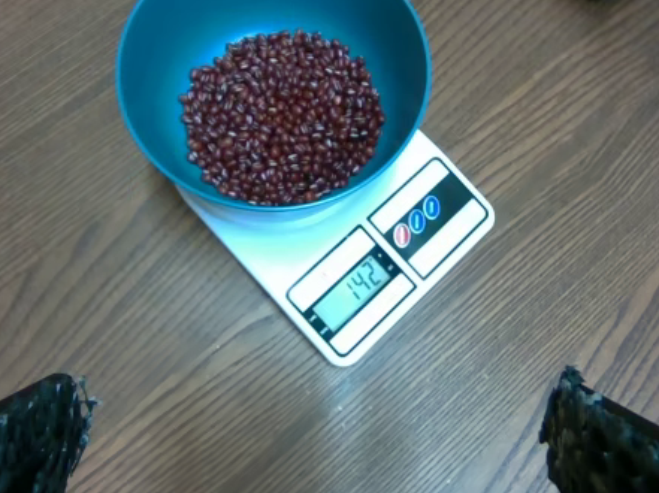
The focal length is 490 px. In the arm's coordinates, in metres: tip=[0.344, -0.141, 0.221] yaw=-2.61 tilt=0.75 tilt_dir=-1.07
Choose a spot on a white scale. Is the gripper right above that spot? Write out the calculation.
White scale: at (345, 259)
Where the gripper would land: (308, 385)
Error right in the image ≈ 0.023 m
Error up in the image ≈ 0.078 m
Image right, in the arm's axes = (cos(yaw), sin(yaw)) = (cos(-2.61), sin(-2.61)) = (-0.862, -0.507)
Image up, in the arm's axes = (-sin(yaw), cos(yaw)) = (0.507, -0.862)
Move = error right × image right + error up × image up = 0.023 × (-0.862, -0.507) + 0.078 × (0.507, -0.862) = (0.020, -0.079) m
New position = tip + move = (0.344, -0.141) + (0.020, -0.079) = (0.364, -0.220) m
Length of the move = √(0.020² + (-0.079)²) = 0.081 m
Lined up (within 0.02 m)? 0.081 ≥ 0.02, so no
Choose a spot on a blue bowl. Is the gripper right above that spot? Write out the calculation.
Blue bowl: at (214, 3)
Where the gripper would land: (308, 385)
Error right in the image ≈ -0.063 m
Error up in the image ≈ 0.226 m
Image right, in the arm's axes = (cos(yaw), sin(yaw)) = (cos(-2.61), sin(-2.61)) = (-0.862, -0.507)
Image up, in the arm's axes = (-sin(yaw), cos(yaw)) = (0.507, -0.862)
Move = error right × image right + error up × image up = -0.063 × (-0.862, -0.507) + 0.226 × (0.507, -0.862) = (0.169, -0.163) m
New position = tip + move = (0.344, -0.141) + (0.169, -0.163) = (0.513, -0.304) m
Length of the move = √(0.169² + (-0.163)²) = 0.235 m
Lined up (within 0.02 m)? 0.235 ≥ 0.02, so no
